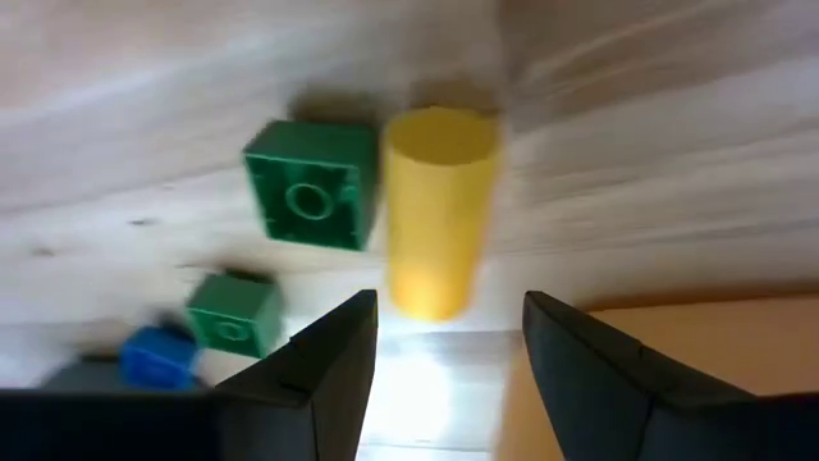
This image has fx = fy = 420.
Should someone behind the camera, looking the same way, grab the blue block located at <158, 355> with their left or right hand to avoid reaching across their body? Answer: Left
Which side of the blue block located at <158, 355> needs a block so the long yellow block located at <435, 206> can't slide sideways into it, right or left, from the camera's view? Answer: Right
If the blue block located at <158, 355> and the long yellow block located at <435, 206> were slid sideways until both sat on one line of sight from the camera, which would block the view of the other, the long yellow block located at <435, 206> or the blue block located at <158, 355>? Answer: The long yellow block
